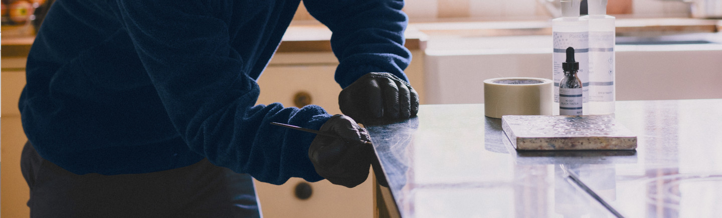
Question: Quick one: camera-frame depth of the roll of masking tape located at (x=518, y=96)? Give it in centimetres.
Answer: about 120.1 centimetres

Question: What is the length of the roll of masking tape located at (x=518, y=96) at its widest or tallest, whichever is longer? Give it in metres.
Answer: about 0.104 metres

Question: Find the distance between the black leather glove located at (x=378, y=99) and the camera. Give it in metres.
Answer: about 1.176 metres

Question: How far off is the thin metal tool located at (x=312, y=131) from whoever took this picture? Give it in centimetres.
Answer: about 101.3 centimetres

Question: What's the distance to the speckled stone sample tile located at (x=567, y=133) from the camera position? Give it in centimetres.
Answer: about 99.9 centimetres

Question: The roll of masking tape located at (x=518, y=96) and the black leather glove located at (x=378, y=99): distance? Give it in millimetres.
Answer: about 210 millimetres

